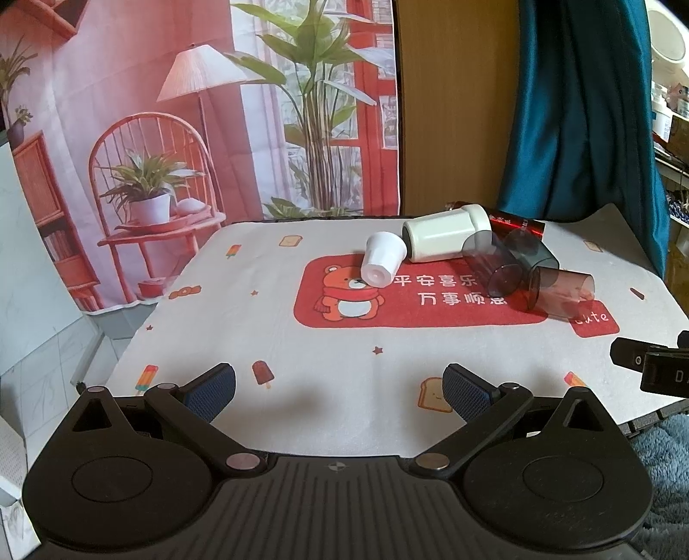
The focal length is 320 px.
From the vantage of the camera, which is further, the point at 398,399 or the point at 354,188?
the point at 354,188

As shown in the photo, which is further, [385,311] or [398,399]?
[385,311]

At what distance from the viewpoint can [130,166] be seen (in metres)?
0.69

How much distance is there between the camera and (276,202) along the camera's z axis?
2.729 ft

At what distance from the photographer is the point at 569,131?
0.45 metres

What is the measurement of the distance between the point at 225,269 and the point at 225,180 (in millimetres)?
360

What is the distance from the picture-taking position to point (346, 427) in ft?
0.96

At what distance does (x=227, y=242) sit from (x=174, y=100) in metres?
0.40

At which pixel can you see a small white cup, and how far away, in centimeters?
(383, 264), 44.0 centimeters

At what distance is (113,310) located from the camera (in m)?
0.96

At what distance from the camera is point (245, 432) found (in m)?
0.29

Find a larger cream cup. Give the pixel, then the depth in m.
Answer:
(446, 239), 0.473 m

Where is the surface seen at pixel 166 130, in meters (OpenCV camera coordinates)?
(-0.430, -0.400, 0.656)

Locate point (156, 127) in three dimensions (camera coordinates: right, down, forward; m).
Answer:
(-0.457, -0.409, 0.645)

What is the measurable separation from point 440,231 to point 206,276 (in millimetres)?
396

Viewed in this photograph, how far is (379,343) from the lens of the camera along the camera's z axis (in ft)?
1.25

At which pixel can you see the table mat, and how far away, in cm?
(302, 358), 37.1 cm

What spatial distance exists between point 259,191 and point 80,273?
706mm

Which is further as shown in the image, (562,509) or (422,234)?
(422,234)

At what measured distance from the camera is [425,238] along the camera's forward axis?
473 mm

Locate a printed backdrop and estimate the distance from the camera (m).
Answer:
(194, 129), 0.673 m
